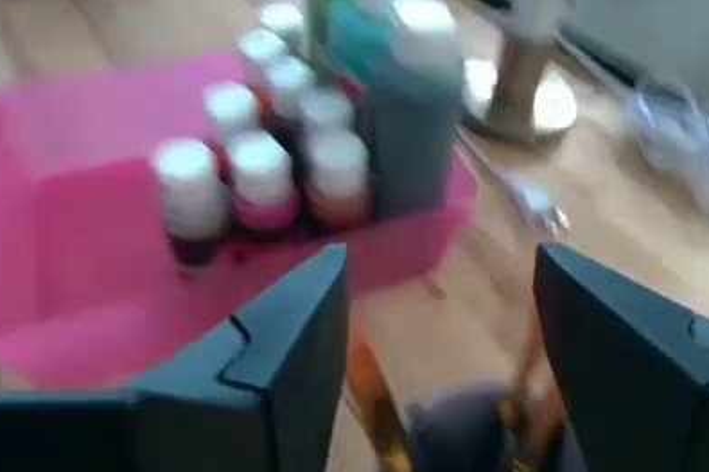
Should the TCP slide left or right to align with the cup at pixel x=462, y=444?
Going by the photo, right.
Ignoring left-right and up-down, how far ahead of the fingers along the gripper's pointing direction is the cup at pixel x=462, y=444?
Something like 5.0 in.
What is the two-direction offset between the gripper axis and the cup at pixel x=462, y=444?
You'd move 0.8 in right and 6.7 in down.
